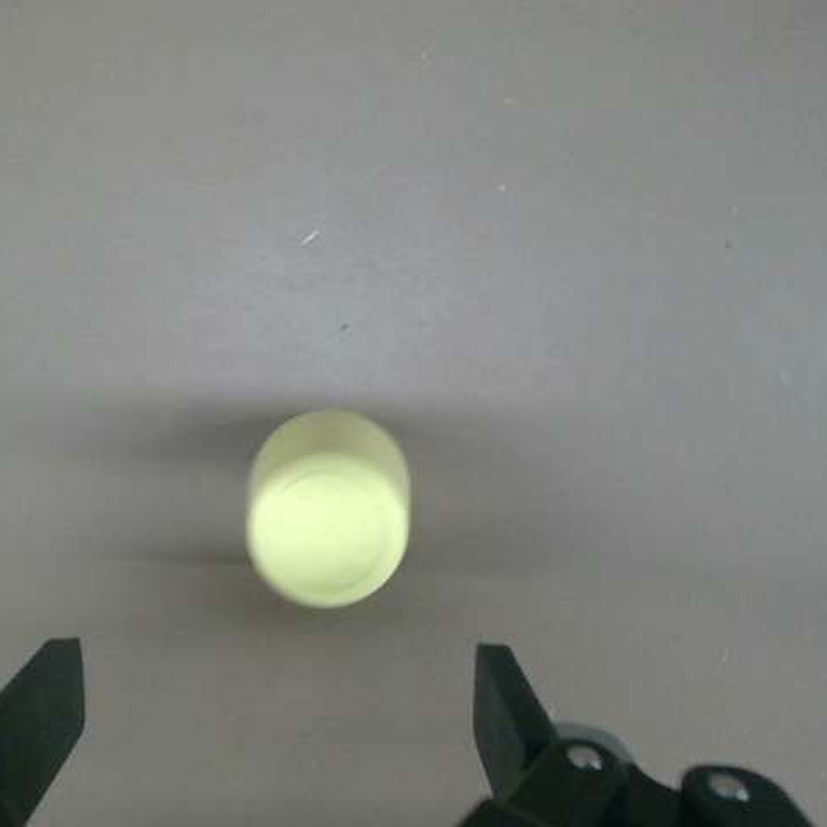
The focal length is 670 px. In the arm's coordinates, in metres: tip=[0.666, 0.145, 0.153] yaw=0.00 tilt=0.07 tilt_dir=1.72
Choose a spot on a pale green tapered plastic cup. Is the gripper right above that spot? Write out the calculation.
Pale green tapered plastic cup: pixel (328, 524)
Spot straight below the gripper: (299, 574)
Gap right in the image ~ 0.010 m
Gap up in the image ~ 0.018 m
Image right, in the arm's axes = (cos(yaw), sin(yaw)) = (cos(0.00), sin(0.00)) = (1.000, 0.000)
Image up, in the arm's axes = (-sin(yaw), cos(yaw)) = (0.000, 1.000)
Move = gap right * image right + gap up * image up = 0.010 * (1.000, 0.000) + 0.018 * (0.000, 1.000) = (0.010, 0.018) m
Goal = tip + move = (0.666, 0.145) + (0.010, 0.018) = (0.676, 0.163) m
Distance to move = sqrt(0.010**2 + 0.018**2) = 0.021 m
Lined up (within 0.02 m)? 0.021 >= 0.02, so no
